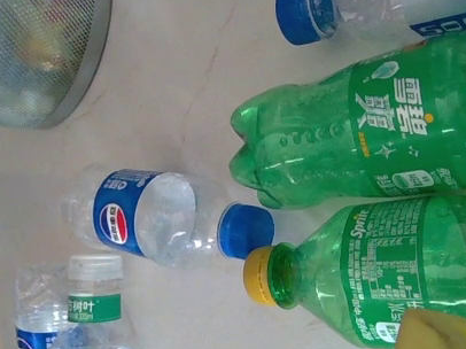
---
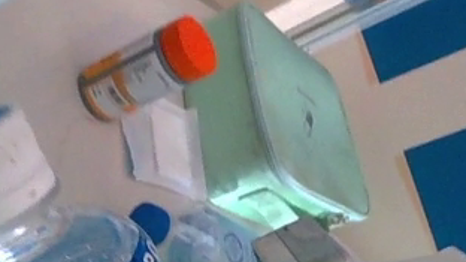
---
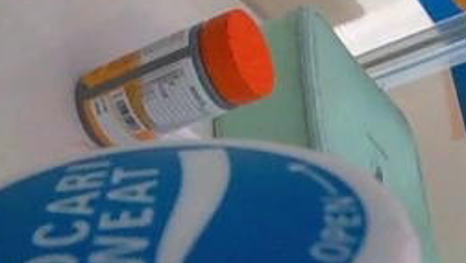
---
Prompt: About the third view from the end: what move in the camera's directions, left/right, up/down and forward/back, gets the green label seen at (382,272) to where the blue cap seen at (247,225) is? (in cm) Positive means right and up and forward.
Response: [-4.0, 0.8, 7.4]

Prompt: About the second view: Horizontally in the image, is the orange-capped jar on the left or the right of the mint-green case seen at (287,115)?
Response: left

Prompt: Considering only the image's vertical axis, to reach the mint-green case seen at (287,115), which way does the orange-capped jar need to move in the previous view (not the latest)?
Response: down

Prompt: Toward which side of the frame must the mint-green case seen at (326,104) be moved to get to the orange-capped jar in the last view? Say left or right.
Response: left

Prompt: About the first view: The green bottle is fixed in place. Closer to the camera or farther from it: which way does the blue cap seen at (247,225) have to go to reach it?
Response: closer

